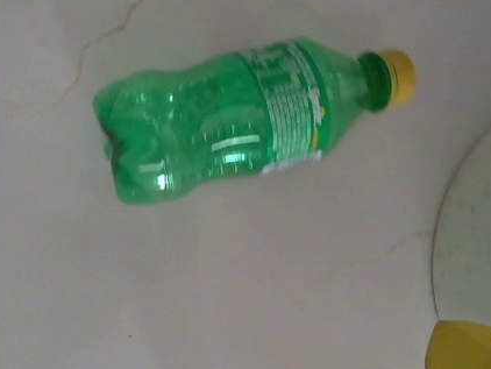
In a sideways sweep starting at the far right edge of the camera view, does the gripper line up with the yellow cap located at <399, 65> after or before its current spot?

Before.

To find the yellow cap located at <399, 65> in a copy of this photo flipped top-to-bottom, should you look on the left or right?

Right.

